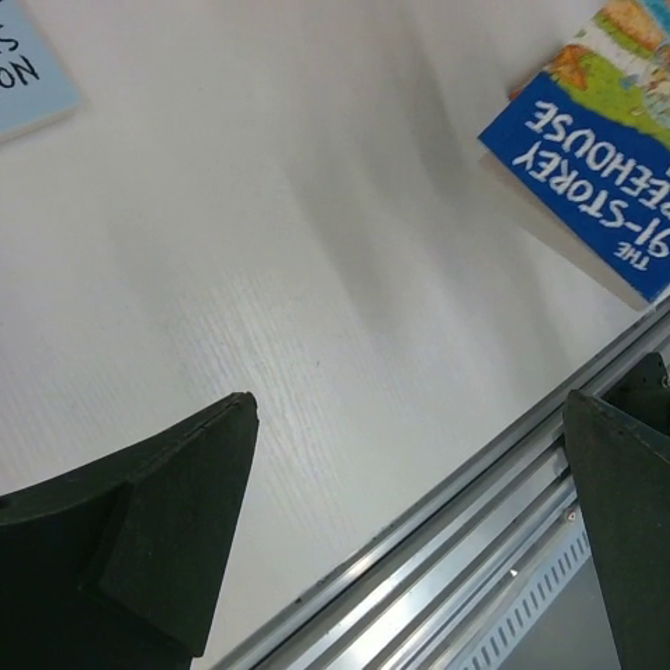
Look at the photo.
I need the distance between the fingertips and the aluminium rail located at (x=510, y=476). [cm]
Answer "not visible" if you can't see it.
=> 34.6
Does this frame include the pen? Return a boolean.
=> false
